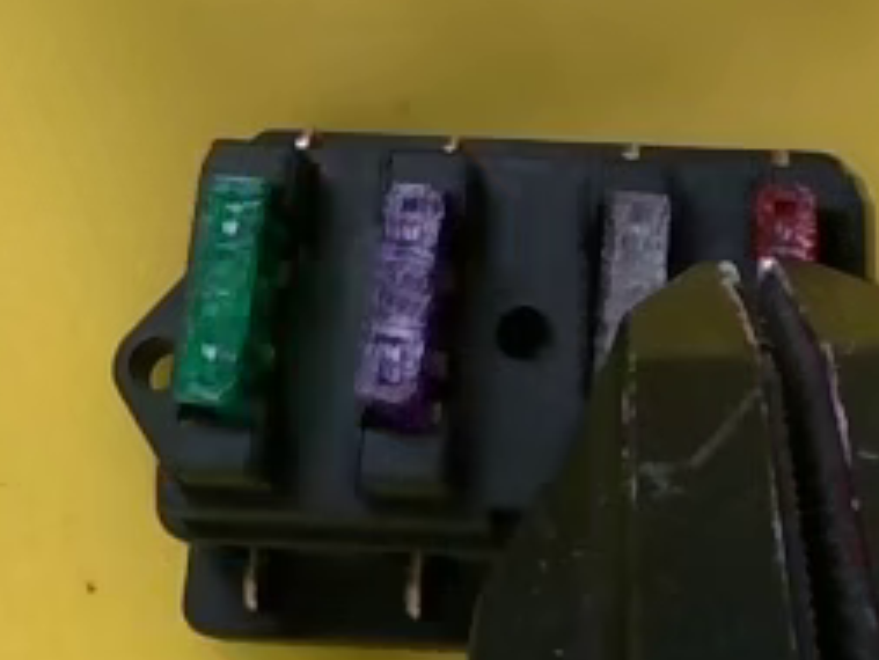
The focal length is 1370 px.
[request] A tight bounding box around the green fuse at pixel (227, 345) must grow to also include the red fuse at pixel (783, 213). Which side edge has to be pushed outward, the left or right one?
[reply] right
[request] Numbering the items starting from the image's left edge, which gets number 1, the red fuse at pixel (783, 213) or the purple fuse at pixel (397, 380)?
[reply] the purple fuse
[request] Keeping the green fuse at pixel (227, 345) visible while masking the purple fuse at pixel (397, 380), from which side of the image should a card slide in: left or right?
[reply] right
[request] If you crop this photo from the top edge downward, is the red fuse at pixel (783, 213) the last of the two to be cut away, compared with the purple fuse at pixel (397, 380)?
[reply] no
